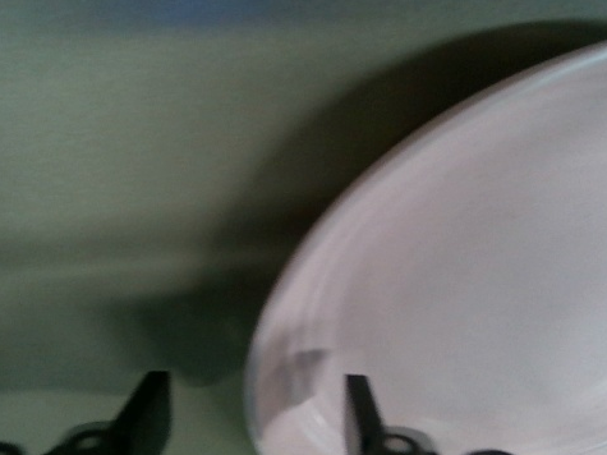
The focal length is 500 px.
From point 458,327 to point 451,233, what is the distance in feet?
0.129

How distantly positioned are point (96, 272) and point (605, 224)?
0.148m

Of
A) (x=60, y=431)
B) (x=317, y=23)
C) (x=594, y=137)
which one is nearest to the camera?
(x=317, y=23)

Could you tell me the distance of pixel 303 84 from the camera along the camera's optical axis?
0.381ft

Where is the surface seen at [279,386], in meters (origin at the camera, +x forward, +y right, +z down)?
(0.151, -0.007, 0.049)

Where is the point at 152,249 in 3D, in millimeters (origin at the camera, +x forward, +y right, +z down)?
(135, -42, 6)

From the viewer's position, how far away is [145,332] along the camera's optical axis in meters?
0.152

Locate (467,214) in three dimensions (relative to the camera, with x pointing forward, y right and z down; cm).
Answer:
(13.8, 4.5, -0.4)

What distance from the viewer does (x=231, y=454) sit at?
0.628ft

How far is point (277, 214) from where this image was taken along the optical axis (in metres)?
0.135

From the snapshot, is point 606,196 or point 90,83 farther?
point 606,196

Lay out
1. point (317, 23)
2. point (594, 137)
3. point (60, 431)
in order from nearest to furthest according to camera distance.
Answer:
1. point (317, 23)
2. point (594, 137)
3. point (60, 431)

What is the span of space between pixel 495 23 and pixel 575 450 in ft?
0.580

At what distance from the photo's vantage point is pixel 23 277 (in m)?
0.135

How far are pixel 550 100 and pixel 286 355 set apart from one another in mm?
98

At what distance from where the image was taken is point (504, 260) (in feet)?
0.493

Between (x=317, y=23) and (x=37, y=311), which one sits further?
(x=37, y=311)

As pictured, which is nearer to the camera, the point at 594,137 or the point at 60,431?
the point at 594,137

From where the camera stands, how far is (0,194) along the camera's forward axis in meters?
0.121

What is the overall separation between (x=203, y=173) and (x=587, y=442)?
0.619ft

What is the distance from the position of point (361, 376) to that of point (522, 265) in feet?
0.197

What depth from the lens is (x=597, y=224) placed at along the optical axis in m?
0.147

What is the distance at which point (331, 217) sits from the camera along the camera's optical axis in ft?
0.377
